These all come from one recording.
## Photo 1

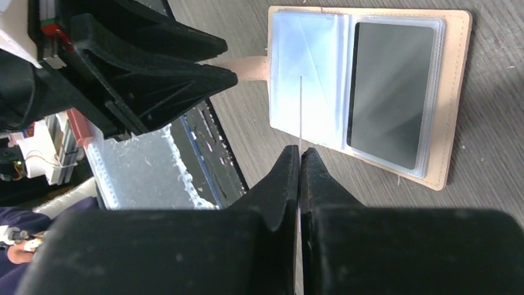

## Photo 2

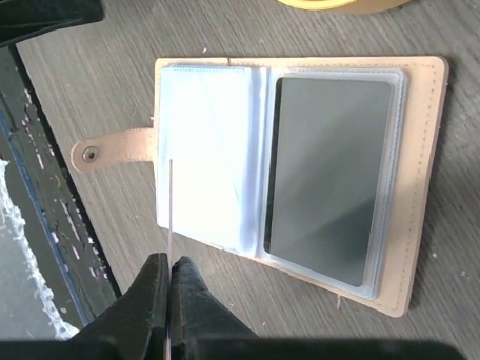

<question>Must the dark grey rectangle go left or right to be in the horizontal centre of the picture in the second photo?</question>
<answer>left</answer>
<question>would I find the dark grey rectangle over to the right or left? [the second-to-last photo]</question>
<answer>right</answer>
